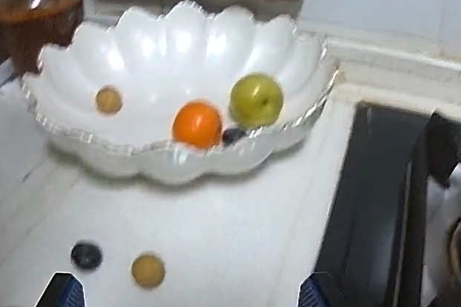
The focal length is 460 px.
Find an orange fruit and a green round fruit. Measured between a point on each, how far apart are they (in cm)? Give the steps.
Orange fruit: at (198, 121), depth ≈ 36.0 cm
Green round fruit: at (256, 98), depth ≈ 38.9 cm
Difference in the image plane ≈ 5.5 cm
Depth difference = 38.9 - 36.0 = 2.9 cm
Total distance = √(difference in the image plane² + depth difference²) = √(5.5² + 2.9²) = 6.2 cm
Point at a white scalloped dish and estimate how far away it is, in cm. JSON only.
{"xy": [186, 55], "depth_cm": 51.2}
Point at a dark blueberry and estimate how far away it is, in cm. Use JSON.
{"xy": [87, 255], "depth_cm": 30.1}
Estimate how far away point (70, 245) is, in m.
0.324
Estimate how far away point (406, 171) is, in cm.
36.0
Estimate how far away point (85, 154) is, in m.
0.334
